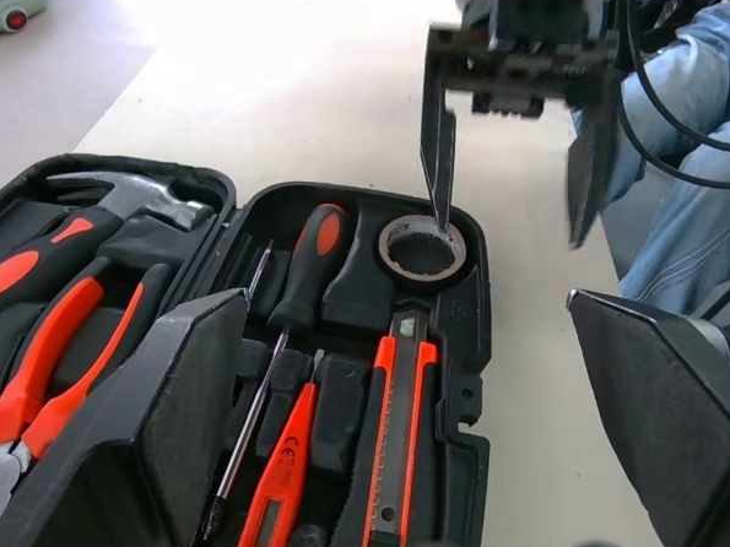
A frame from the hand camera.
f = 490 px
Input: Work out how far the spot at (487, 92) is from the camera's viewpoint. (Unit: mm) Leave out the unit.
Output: 223
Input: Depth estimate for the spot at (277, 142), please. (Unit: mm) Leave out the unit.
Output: 367
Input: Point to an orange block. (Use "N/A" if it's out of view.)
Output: N/A
